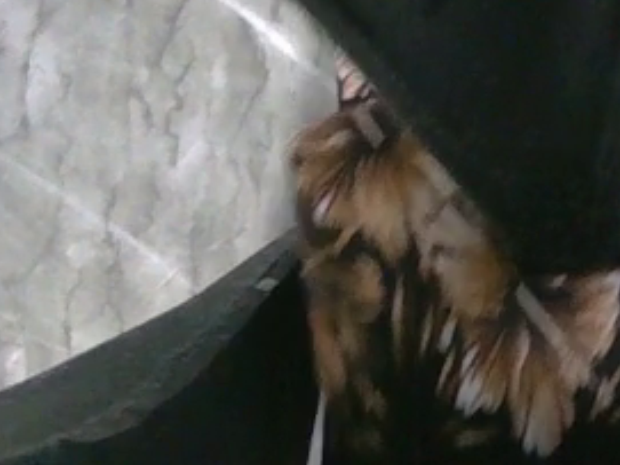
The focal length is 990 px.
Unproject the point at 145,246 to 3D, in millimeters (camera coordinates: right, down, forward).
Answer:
(-25, 2, 170)

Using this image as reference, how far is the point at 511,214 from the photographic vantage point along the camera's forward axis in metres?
0.103

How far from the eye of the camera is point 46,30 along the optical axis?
0.177 m

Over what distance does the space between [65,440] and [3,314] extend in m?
0.103

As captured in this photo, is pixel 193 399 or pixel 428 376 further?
pixel 428 376

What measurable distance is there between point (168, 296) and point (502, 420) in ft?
0.235

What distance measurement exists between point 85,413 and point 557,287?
0.164ft

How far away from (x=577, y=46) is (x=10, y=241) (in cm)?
11.4

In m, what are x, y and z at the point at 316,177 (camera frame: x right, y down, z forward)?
(0.001, -0.006, 0.114)

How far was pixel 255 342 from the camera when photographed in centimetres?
10.9

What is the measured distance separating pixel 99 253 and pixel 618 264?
93 mm

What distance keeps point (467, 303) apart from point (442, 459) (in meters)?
0.019

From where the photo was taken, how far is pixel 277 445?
0.394ft

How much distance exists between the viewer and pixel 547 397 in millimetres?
111

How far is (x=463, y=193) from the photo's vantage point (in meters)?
0.107

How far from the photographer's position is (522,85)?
9.4 centimetres

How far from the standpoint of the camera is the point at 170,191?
169mm

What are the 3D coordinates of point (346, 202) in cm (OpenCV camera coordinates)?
(0.5, -0.3, 11.3)

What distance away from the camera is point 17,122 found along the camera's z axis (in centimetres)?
17.7
